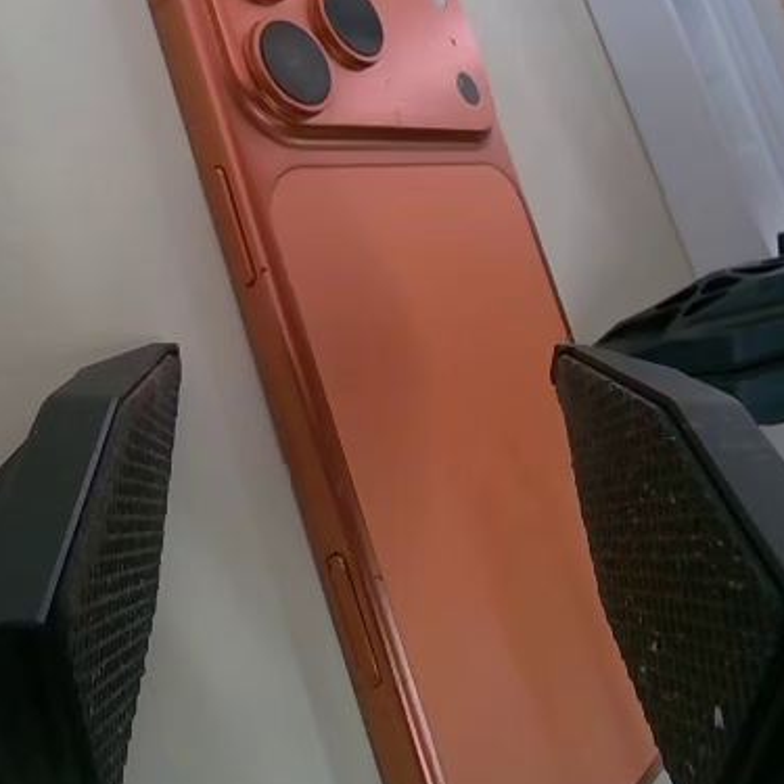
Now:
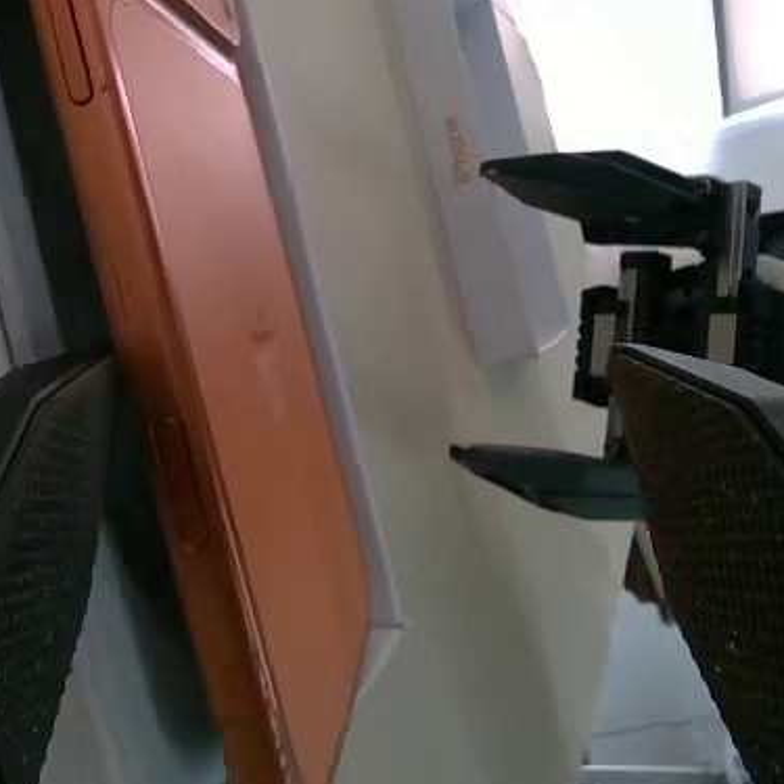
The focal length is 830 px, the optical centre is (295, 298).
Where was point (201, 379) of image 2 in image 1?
moved
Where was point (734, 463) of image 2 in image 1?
on the gripper
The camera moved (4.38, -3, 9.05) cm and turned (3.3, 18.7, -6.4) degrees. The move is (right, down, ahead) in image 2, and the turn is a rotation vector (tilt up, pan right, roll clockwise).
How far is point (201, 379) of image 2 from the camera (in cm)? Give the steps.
Match in image 1: it moved, so can't triangulate
Depth by eye ~ 10.3 cm
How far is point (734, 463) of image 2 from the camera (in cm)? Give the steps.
Match in image 1: it moves with the camera, so can't triangulate
Depth by eye ~ 7.4 cm
